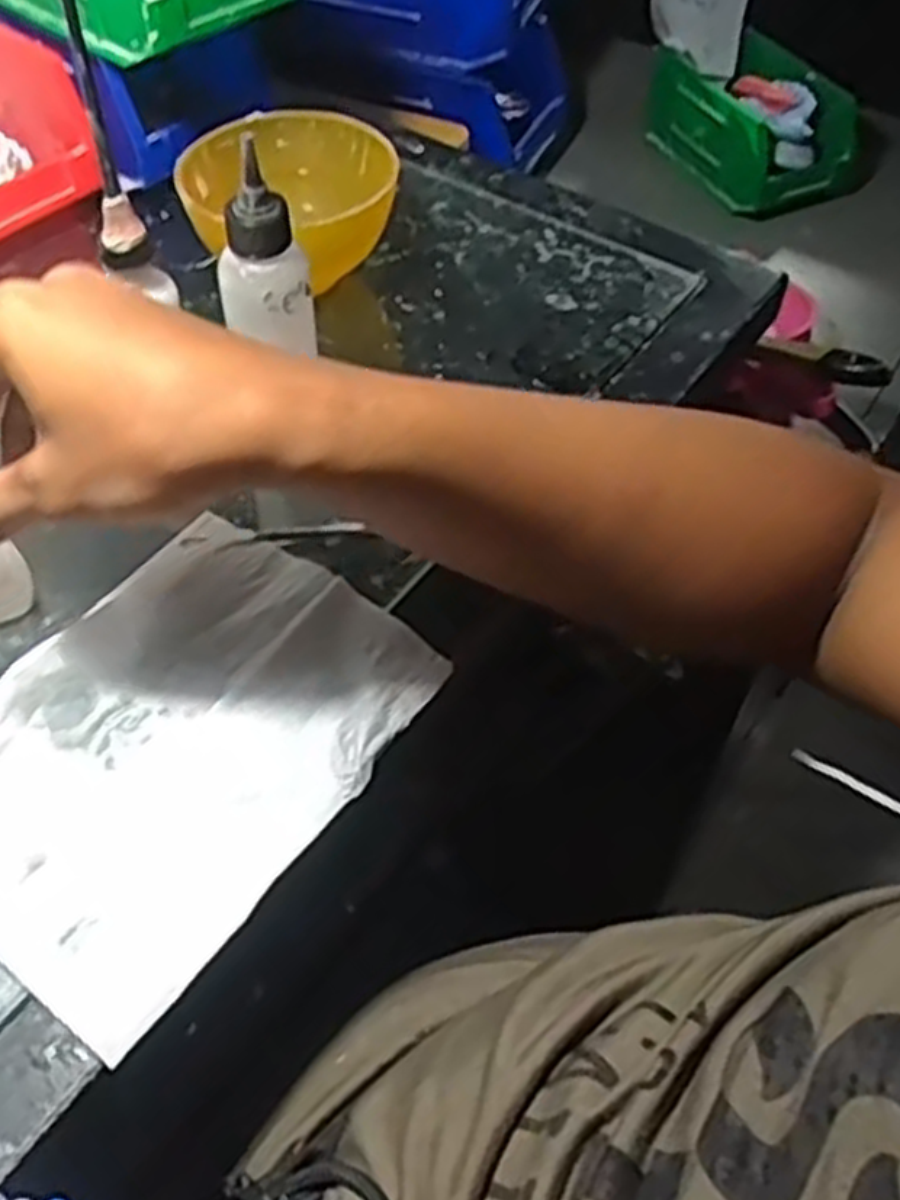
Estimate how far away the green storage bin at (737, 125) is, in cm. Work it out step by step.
Edges: (645, 129), (866, 129)
Physical size: about 19.4 cm
Size in pixels = 866 - 645 = 221 px
Focal length: about 1080 px
Depth = focal length * physical size / size in pixels = 1080 * 19.4 / 221 = 94.8 cm
